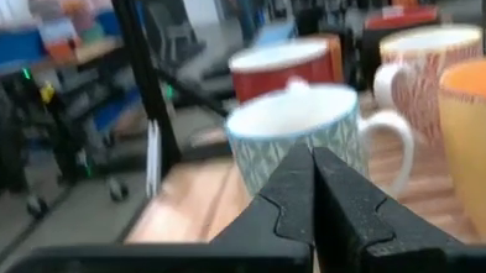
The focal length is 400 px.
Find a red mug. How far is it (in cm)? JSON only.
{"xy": [264, 67], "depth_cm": 33.6}
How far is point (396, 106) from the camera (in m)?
0.335
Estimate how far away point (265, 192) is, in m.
0.077
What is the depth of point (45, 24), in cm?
290.5
